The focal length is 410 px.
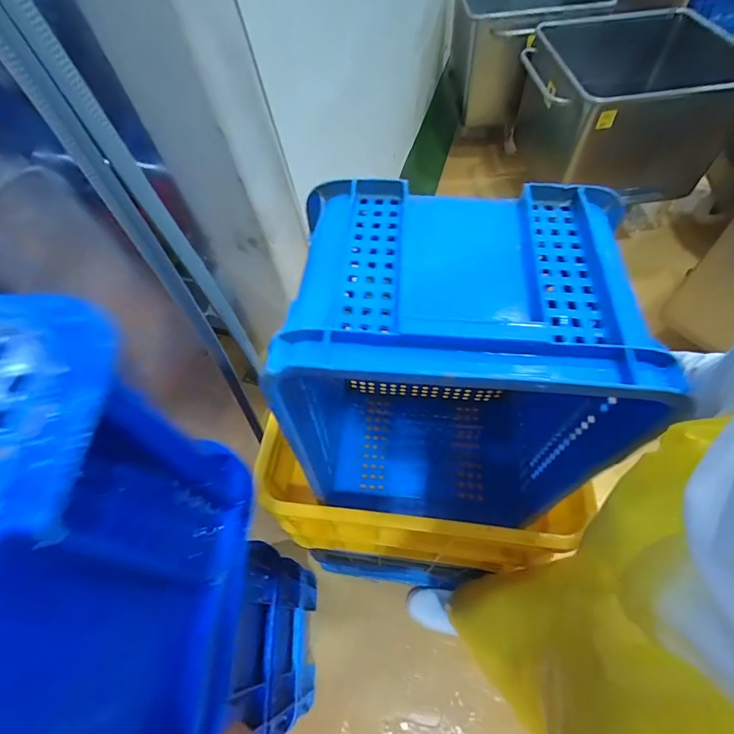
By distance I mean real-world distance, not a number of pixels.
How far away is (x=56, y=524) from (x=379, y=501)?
0.642 metres

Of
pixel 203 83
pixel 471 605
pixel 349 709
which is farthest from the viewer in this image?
pixel 349 709

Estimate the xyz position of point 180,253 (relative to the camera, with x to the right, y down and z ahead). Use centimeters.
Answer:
(-22.3, -13.5, 48.8)

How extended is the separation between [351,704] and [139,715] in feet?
3.828

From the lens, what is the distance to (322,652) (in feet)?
3.954

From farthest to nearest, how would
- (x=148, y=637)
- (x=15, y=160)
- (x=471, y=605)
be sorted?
(x=471, y=605), (x=15, y=160), (x=148, y=637)

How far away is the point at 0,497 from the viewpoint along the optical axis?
158 mm

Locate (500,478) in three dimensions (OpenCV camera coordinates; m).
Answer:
(0.253, 0.209, 0.771)

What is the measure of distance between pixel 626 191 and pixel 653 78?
0.417 m

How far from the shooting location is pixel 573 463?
506 mm

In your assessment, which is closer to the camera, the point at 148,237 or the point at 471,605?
the point at 148,237

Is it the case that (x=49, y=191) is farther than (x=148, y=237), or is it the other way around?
(x=148, y=237)

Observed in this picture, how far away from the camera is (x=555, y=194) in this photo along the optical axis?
16.95 inches

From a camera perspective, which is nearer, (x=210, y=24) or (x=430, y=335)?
(x=430, y=335)

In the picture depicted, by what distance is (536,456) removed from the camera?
2.041 feet

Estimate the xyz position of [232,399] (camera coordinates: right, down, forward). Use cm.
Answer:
(-23.9, 5.7, 72.5)

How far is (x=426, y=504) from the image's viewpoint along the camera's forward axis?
75.7cm

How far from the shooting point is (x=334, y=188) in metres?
0.450

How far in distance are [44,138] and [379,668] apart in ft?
4.615

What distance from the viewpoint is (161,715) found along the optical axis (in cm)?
26.2

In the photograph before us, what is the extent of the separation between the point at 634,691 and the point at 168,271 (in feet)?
1.819

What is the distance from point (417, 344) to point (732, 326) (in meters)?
1.569

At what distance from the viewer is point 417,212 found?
0.434m
